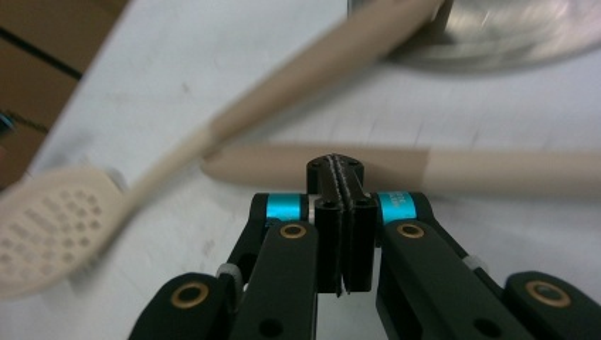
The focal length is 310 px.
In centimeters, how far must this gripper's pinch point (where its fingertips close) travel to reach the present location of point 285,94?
5.0

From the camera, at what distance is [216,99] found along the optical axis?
8.29 inches

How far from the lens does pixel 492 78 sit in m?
0.110

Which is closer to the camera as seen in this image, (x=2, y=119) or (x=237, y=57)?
(x=237, y=57)

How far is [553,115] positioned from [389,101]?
0.183 ft

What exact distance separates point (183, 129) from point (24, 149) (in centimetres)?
173.9

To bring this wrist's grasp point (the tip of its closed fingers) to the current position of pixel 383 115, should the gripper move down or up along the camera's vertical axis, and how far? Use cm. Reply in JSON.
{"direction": "up", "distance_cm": 2.9}

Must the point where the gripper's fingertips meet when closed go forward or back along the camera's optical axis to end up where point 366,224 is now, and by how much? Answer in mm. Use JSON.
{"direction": "back", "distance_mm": 41}

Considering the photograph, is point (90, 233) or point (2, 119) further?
point (2, 119)

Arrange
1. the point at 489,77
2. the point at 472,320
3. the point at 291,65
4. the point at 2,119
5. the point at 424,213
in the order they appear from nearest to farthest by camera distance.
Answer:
the point at 472,320 < the point at 424,213 < the point at 489,77 < the point at 291,65 < the point at 2,119

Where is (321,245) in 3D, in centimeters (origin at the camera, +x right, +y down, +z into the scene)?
(0.5, 1.8, 7.4)

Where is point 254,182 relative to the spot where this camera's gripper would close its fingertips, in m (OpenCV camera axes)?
(-0.029, -0.001, 0.025)

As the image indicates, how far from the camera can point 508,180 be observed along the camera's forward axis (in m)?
0.090

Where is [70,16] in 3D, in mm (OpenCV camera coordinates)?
(-1103, -732, 1461)

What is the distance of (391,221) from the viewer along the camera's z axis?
70 mm

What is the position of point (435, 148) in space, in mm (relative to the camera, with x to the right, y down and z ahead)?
(48, -8, 109)

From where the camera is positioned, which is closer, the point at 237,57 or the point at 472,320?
the point at 472,320

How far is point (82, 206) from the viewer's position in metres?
0.230

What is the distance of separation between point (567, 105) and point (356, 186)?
7.3cm

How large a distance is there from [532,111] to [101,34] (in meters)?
1.941

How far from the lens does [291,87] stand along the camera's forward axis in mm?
136

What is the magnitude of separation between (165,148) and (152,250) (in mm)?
77

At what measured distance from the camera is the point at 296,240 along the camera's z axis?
6.4 cm

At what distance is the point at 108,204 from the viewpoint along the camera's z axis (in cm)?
22.0

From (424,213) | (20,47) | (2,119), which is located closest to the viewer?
(424,213)

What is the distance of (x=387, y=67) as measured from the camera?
0.138 metres

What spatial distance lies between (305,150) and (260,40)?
128 mm
